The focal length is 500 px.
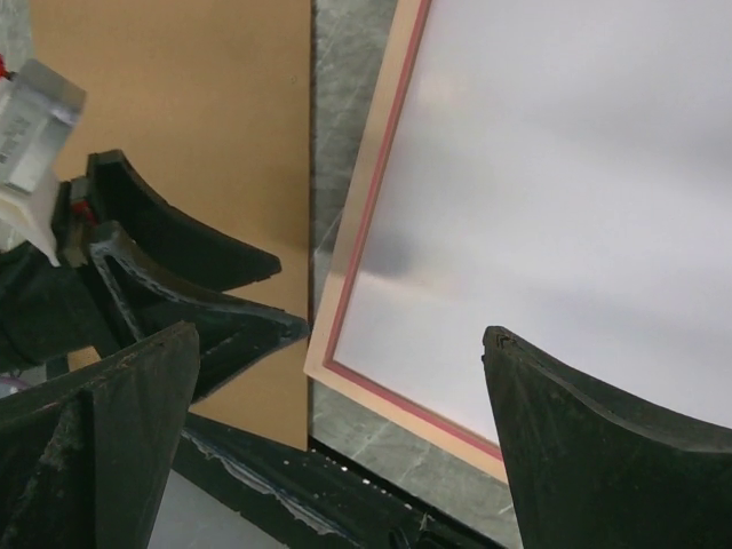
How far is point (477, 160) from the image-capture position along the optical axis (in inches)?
12.09

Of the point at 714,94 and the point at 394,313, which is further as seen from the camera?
the point at 394,313

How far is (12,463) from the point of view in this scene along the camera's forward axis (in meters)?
0.07

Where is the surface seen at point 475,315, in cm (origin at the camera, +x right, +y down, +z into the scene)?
(7.2, 2.7, 33.1)

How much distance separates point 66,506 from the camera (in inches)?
3.22

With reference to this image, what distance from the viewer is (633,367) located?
11.60 inches

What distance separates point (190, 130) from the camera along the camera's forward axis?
402 millimetres

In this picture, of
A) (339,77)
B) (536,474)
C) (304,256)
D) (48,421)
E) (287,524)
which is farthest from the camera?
(287,524)

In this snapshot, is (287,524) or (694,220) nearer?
(694,220)

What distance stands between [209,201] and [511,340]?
1.105 ft

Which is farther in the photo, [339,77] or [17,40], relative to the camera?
[17,40]

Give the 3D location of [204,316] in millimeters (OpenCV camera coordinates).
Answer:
(-79, 20, 240)

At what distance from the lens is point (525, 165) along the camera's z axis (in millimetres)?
295

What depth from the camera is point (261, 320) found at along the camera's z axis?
0.26 m

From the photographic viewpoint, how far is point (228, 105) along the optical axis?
0.38 metres

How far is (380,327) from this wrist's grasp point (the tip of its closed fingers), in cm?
21.6

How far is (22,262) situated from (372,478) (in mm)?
295

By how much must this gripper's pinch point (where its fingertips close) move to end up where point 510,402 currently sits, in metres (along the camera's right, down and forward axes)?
(0.043, 0.013, -0.028)

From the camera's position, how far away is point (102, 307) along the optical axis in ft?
0.73

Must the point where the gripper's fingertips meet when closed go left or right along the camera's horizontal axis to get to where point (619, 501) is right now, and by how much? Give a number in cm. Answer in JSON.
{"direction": "right", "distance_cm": 4.5}

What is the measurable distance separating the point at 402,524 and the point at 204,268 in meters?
0.26

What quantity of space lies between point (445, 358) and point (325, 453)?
146 mm

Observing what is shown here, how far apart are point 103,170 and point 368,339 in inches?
8.13

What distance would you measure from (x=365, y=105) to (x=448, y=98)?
58 mm

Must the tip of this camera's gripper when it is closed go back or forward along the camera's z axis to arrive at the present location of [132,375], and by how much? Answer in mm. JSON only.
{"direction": "back", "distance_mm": 45}

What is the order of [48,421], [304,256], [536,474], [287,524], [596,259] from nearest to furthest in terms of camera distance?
[48,421]
[536,474]
[596,259]
[304,256]
[287,524]

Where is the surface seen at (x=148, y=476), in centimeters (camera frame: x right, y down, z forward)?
(-5.0, 4.6, 11.3)
